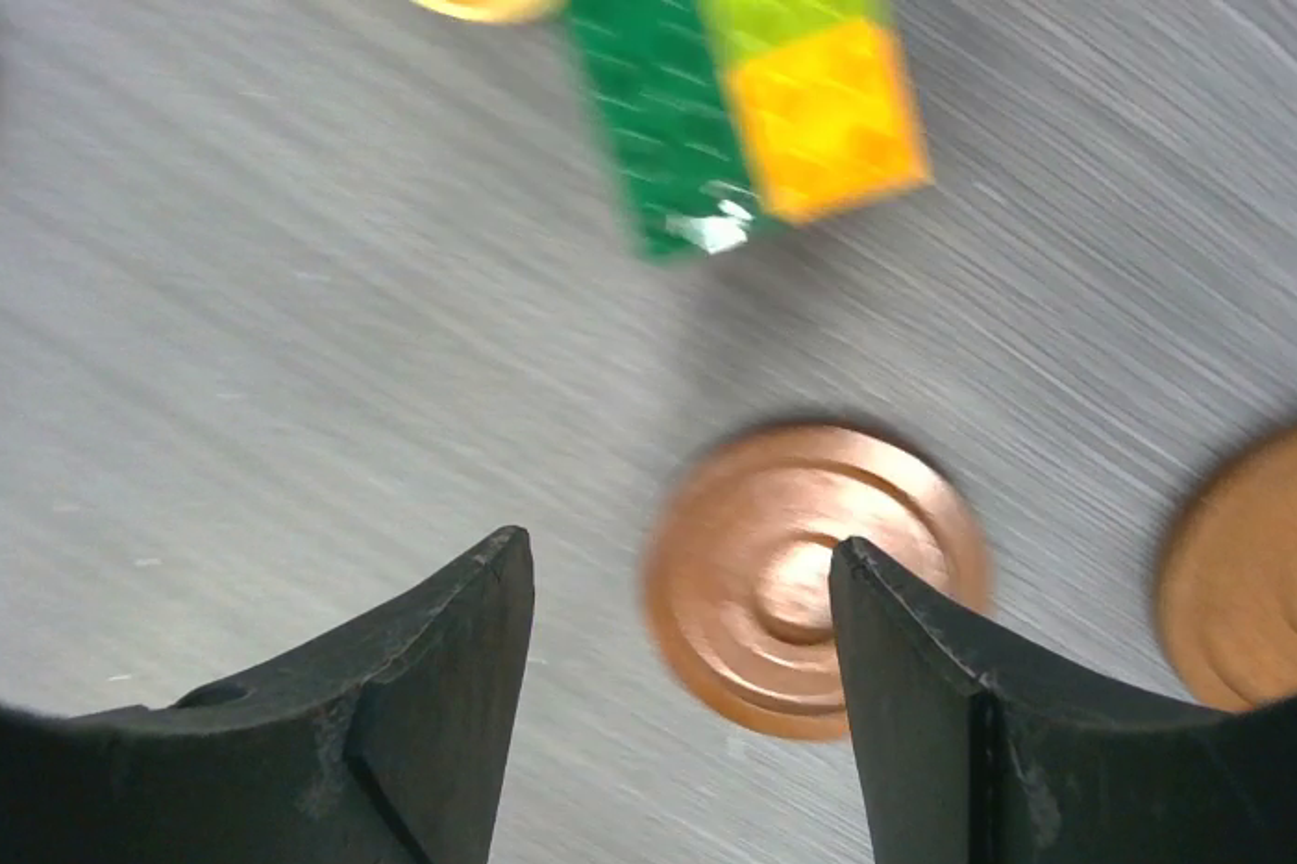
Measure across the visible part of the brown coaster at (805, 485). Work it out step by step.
Physical size ≈ 10.7 cm
Edge pixels: (680, 678), (925, 464)
Size in pixels = sqrt((925 - 680)^2 + (678 - 464)^2) = 325 px
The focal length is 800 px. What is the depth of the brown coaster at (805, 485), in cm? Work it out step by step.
Distance = focal length * physical size / size in pixels = 800 * 10.7 / 325 = 26.3 cm
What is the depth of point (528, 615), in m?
0.150
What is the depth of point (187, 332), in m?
0.263
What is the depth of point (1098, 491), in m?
0.244
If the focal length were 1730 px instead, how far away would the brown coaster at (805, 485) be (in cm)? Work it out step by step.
Distance = focal length * physical size / size in pixels = 1730 * 10.7 / 325 = 57.0 cm
